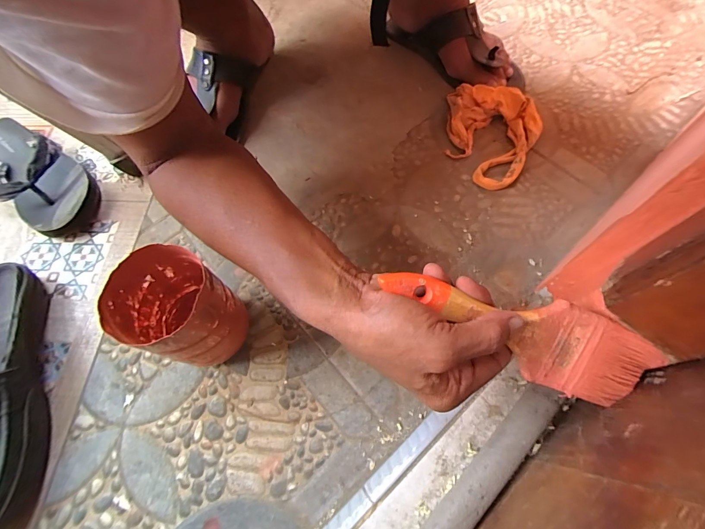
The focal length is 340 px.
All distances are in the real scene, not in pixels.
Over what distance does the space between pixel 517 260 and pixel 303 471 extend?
33.2 centimetres

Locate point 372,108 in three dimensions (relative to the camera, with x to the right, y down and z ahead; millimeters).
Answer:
(31, -240, 523)

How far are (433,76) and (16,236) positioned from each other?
63.6 cm

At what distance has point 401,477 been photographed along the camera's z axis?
0.305m

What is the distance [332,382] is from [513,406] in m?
0.178

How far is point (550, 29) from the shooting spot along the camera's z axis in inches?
23.28

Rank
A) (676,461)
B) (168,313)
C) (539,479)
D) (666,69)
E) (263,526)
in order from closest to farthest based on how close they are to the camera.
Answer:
(676,461), (539,479), (263,526), (168,313), (666,69)

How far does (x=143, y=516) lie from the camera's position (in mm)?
318

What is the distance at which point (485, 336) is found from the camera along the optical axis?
0.212 m

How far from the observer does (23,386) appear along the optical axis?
0.341 meters

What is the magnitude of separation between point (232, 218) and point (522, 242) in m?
0.342

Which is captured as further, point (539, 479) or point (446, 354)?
point (539, 479)

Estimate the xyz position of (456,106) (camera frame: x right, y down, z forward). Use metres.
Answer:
(0.145, -0.220, 0.476)

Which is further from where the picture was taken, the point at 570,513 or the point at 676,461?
the point at 570,513

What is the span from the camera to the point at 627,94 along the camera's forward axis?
0.517 metres

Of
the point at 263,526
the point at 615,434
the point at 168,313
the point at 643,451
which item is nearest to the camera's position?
the point at 643,451

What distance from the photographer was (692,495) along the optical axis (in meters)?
0.154

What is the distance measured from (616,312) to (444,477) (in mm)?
198

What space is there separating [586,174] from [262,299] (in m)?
0.456

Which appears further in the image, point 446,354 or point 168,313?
point 168,313

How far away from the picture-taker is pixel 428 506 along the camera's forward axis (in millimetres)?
294

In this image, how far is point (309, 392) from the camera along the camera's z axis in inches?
14.08

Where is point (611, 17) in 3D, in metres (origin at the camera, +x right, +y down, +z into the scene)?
(0.449, -0.429, 0.592)
